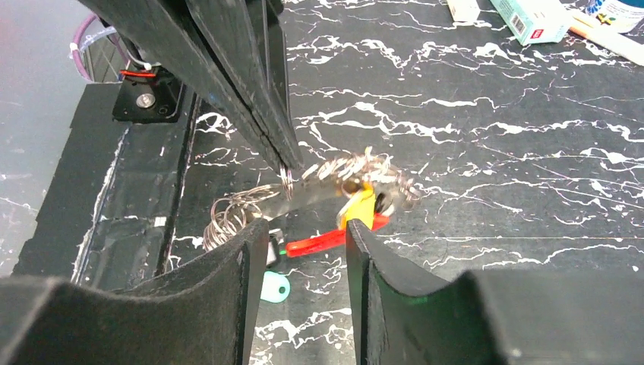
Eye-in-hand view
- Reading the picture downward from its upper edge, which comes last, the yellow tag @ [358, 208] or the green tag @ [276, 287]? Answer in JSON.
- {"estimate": "the green tag"}
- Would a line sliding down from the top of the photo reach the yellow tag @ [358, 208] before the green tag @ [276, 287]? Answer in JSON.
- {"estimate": "yes"}
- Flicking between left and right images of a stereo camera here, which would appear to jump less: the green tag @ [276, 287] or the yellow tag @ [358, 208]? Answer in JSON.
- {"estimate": "the green tag"}
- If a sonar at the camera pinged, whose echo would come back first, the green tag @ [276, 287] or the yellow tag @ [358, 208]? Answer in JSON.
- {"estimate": "the yellow tag"}
